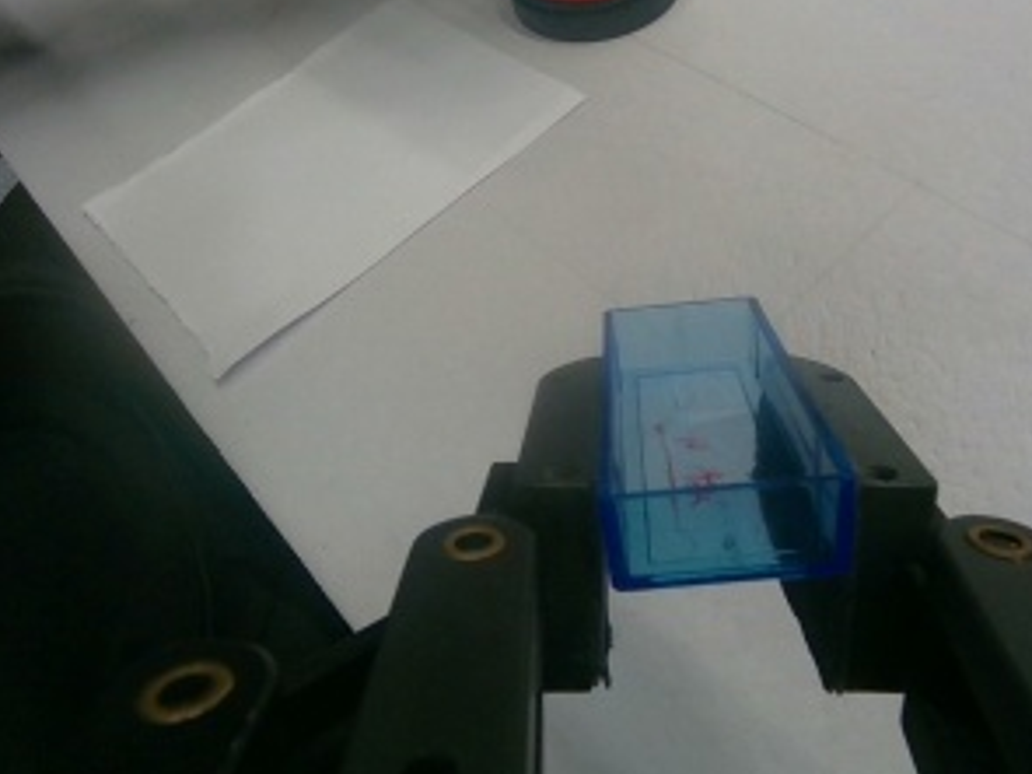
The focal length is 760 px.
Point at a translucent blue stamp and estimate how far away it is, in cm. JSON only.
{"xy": [729, 527], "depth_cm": 7.7}
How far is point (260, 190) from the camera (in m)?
0.266
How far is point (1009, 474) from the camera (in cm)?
18.0
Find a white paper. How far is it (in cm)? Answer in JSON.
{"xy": [253, 222], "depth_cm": 25.8}
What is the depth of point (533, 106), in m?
0.271
